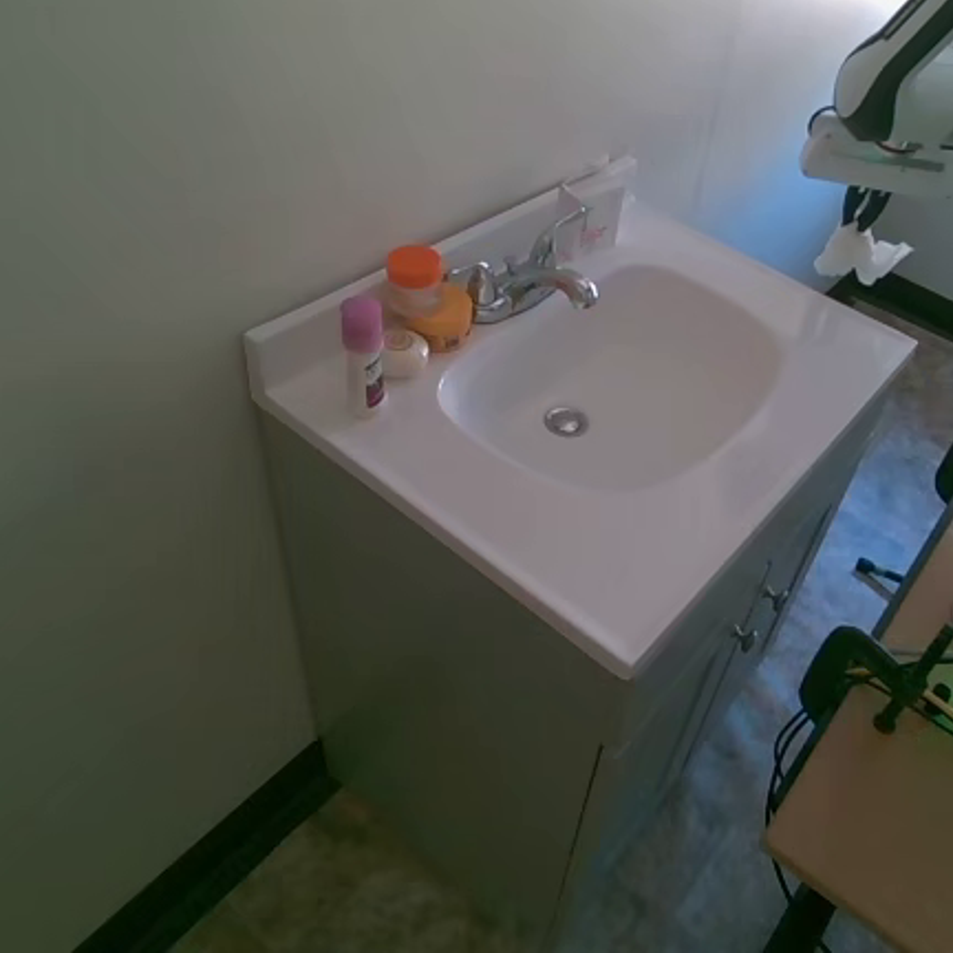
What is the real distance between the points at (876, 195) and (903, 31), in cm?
31.4
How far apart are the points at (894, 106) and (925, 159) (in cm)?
22.1
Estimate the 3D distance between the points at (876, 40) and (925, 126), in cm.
10.0
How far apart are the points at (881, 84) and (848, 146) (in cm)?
20.8
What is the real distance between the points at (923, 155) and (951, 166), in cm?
4.1
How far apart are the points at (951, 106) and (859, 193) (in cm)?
23.8
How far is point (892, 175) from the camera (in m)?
1.072
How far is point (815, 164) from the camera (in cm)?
106.8
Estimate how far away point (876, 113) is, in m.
0.862
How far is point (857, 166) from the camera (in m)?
1.066
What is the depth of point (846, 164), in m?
1.065
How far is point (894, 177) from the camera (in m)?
1.074
